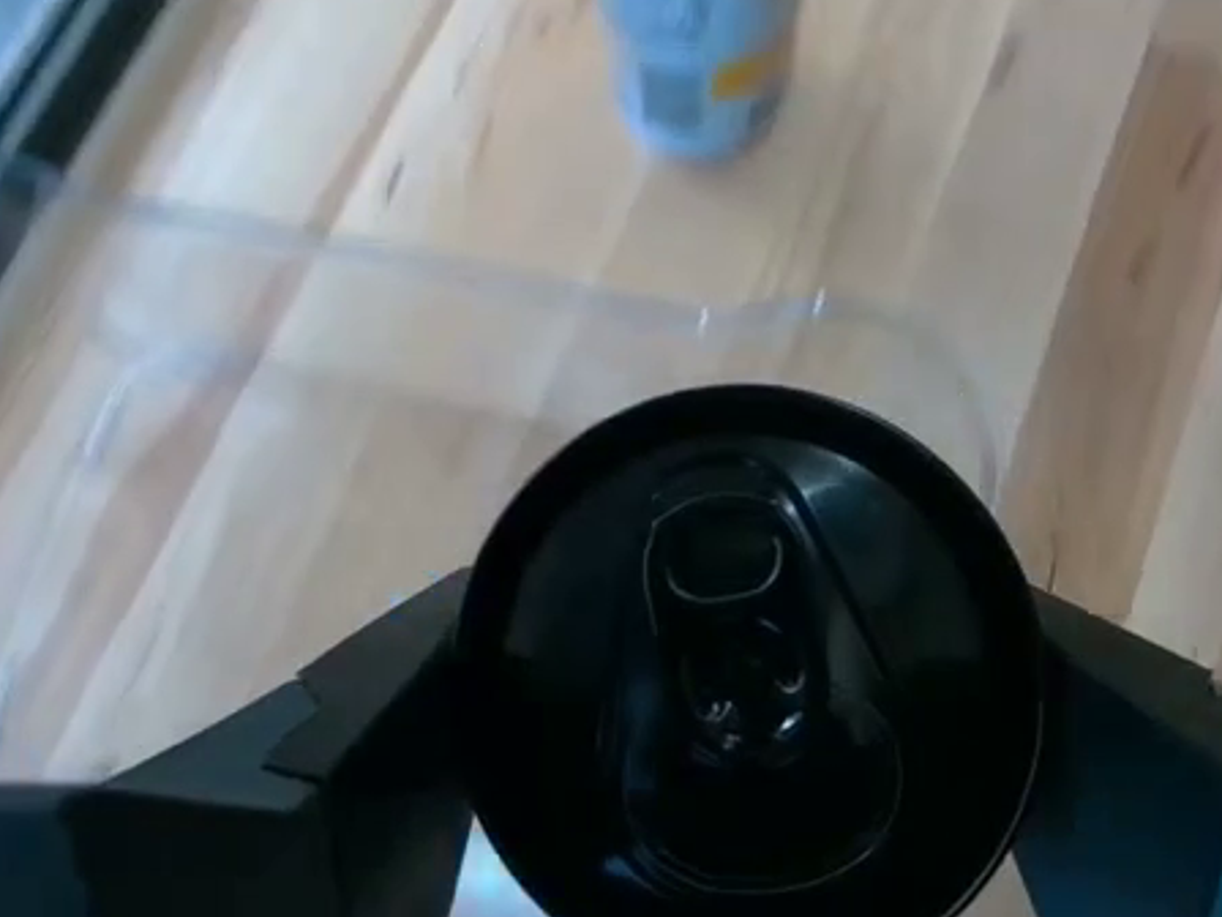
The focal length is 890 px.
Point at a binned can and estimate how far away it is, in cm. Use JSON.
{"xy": [696, 12], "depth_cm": 21.6}
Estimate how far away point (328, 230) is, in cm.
28.3
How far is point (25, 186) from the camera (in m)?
0.285
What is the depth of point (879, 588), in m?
0.082
